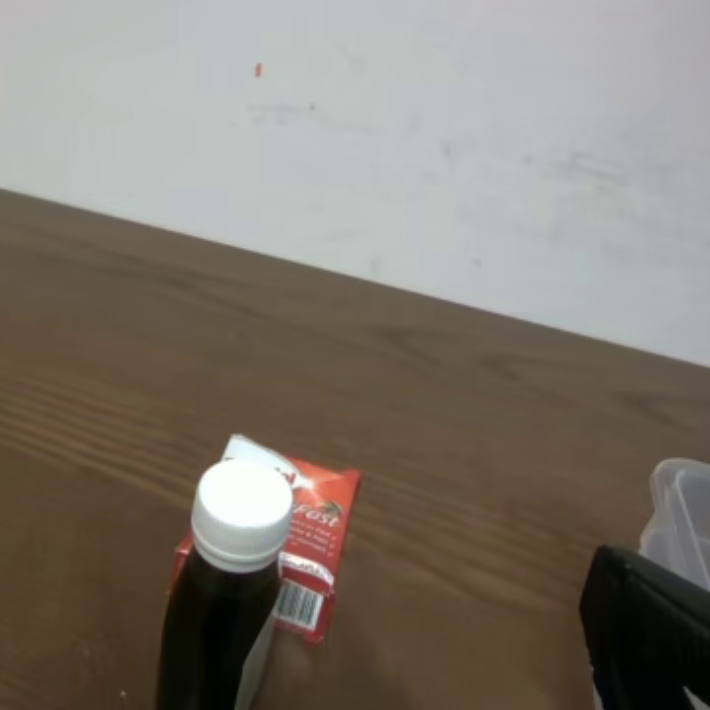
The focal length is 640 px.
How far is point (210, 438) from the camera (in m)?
0.390
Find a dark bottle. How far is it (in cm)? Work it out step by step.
Location: (217, 620)
Edges: (176, 580), (277, 598)
Size in pixels = sqrt((277 - 176)^2 + (598 - 580)^2) = 103 px
Physical size ≈ 3.4 cm
Depth = focal length * physical size / size in pixels = 640 * 3.4 / 103 = 21.1 cm
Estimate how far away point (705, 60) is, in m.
0.472
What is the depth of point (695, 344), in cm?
56.6
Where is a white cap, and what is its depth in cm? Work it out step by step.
Location: (241, 515)
Edges: (241, 460), (241, 570)
Size in pixels = 570 - 460 = 110 px
Physical size ≈ 3.4 cm
Depth = focal length * physical size / size in pixels = 640 * 3.4 / 110 = 19.8 cm
